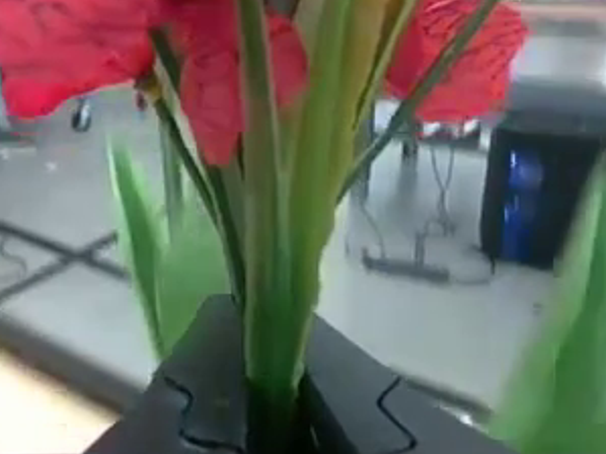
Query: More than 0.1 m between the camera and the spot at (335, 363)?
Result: No
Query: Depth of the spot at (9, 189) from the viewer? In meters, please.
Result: 2.799 m
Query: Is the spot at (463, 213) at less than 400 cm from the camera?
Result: Yes
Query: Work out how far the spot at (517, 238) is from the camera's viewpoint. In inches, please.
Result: 95.0 in
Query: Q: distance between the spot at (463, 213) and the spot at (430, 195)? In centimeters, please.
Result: 21.2 cm
